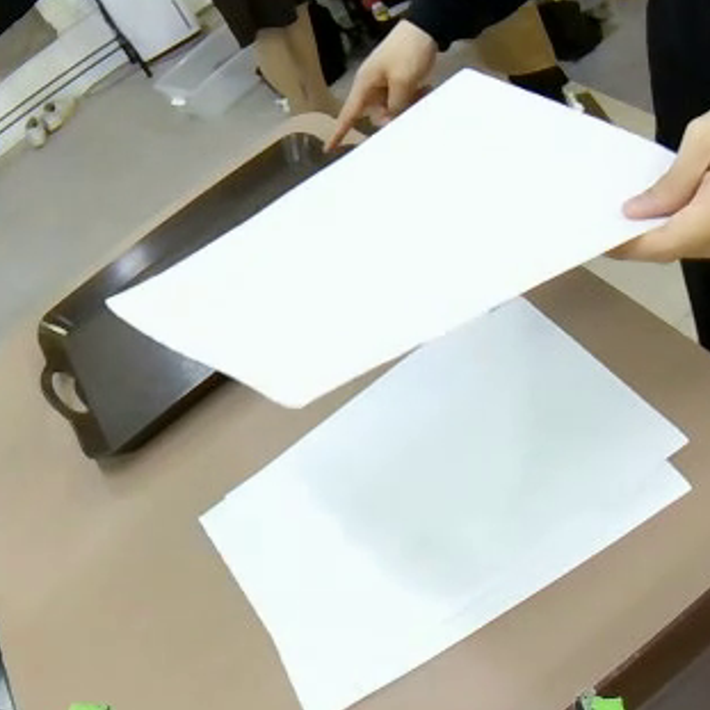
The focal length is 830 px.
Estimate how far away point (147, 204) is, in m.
3.009
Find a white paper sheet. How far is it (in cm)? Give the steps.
Position in the image: (501, 457)
Edge pixels: (256, 612), (618, 382)
Size in pixels = √((618 − 256)² + (612 − 382)²) = 429 px
Actual size ≈ 31.5 cm
Distance = focal length × actual size / size in pixels = 830 × 31.5 / 429 = 60.9 cm
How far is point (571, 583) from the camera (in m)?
0.510
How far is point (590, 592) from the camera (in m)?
0.501
